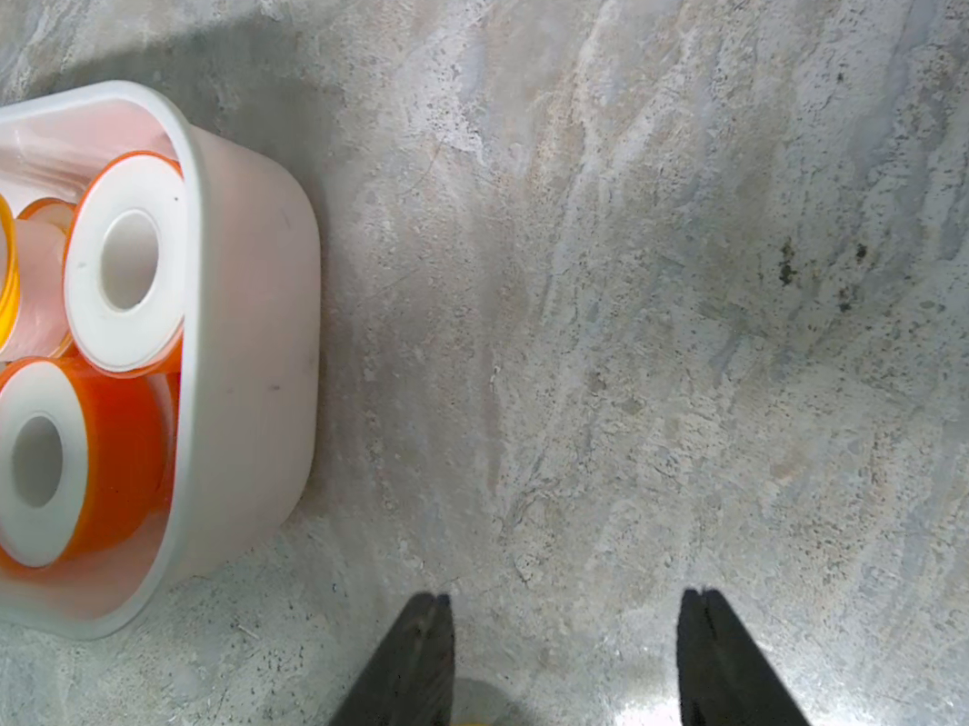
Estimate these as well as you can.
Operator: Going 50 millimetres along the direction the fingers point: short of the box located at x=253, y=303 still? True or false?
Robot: True
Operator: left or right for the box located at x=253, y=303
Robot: left
